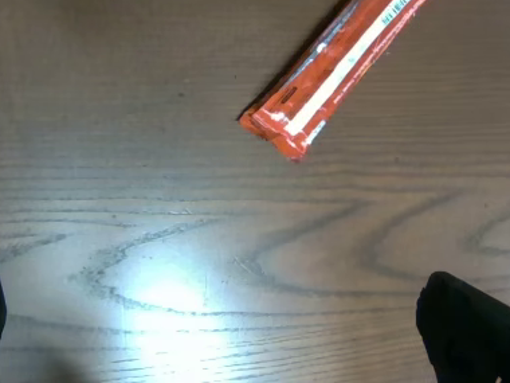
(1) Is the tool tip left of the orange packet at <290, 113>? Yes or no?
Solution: yes
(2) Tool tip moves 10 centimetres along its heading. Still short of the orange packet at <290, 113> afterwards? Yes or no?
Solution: yes
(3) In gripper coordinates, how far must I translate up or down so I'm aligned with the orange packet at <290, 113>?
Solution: down 4.0 centimetres
